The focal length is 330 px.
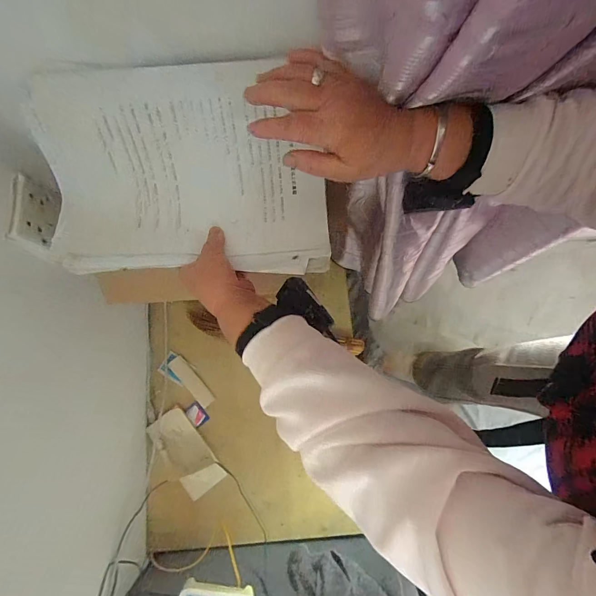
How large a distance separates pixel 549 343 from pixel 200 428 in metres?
0.62

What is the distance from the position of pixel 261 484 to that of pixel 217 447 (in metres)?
0.10

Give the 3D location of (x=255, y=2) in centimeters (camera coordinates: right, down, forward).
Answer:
(-3.5, -24.4, 27.6)

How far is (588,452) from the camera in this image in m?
0.19

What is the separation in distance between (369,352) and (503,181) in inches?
26.88

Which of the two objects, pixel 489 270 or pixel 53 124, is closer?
pixel 53 124

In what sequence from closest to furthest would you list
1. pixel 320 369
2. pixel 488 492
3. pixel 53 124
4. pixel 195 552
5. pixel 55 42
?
pixel 488 492
pixel 320 369
pixel 55 42
pixel 53 124
pixel 195 552

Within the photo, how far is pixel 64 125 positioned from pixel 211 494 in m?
0.60

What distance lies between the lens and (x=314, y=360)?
266 millimetres

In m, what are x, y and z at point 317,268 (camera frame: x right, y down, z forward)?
(0.022, -0.033, 0.374)

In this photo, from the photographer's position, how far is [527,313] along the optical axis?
91.7 cm

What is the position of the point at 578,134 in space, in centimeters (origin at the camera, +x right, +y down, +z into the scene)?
(22.2, -12.9, 26.3)

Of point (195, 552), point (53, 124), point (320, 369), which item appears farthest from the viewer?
point (195, 552)

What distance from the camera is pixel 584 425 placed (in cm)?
20.6

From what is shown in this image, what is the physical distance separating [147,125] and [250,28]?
0.460 feet

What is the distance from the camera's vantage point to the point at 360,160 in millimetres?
275

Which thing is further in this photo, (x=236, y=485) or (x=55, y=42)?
(x=236, y=485)

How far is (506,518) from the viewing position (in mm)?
152

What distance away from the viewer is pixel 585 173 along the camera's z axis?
0.28 metres

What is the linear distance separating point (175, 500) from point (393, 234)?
0.59m

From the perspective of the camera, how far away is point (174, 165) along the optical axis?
14.64 inches

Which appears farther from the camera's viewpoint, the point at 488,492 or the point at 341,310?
the point at 341,310

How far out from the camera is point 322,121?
25.5 cm
